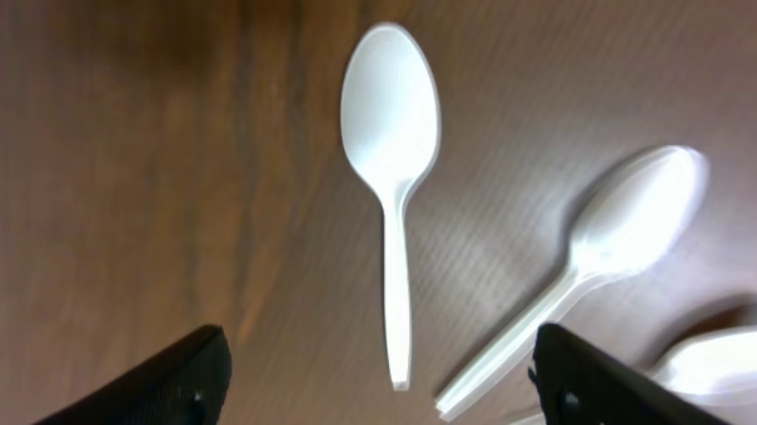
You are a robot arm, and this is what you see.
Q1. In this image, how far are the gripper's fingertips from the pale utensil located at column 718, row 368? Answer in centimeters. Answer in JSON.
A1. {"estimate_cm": 19.9}

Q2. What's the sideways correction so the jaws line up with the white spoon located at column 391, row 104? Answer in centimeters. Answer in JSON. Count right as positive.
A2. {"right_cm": 0.6}

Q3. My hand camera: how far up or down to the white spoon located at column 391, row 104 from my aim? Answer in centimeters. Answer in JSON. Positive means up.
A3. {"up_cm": 4.4}

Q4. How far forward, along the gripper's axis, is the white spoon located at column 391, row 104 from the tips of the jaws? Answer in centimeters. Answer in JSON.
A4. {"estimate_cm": 8.1}

